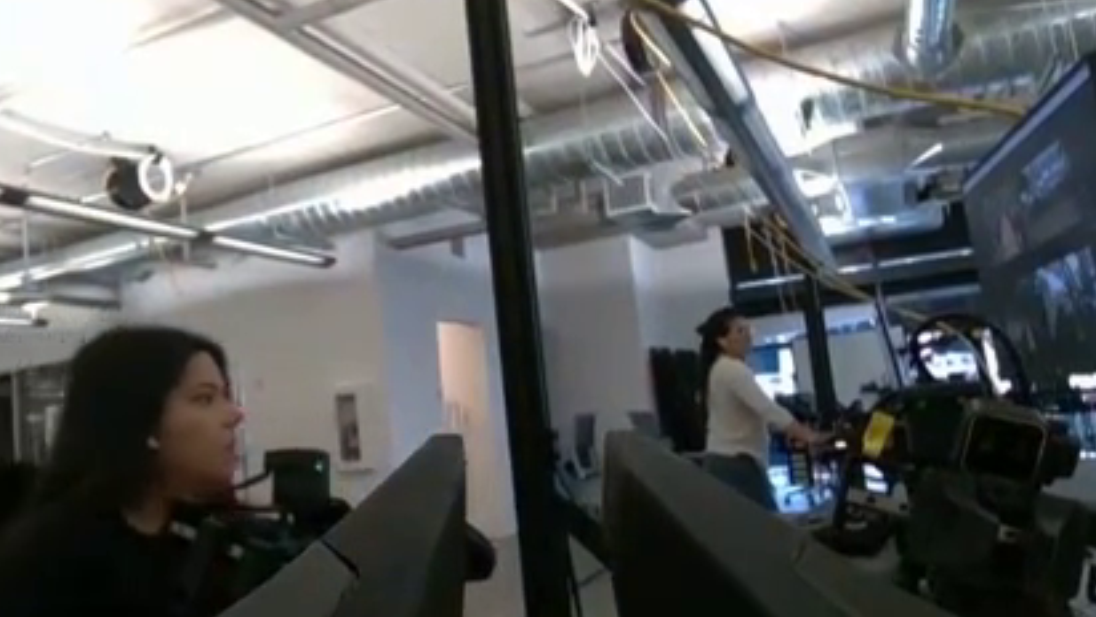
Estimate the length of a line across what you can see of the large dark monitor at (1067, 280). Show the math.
Physical size ≈ 36.6 cm
Opposite edges: (1026, 115), (1090, 370)
Apparent size = √((1090 - 1026)² + (370 - 115)²) = 263 px
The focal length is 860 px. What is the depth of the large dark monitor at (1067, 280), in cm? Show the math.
Distance = focal length · physical size / apparent size = 860 · 36.6 / 263 = 119.7 cm
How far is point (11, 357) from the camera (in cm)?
553.0
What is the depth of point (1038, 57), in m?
3.849
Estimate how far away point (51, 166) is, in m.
4.656
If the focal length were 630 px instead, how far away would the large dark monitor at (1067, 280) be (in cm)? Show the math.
Distance = focal length · physical size / apparent size = 630 · 36.6 / 263 = 87.7 cm
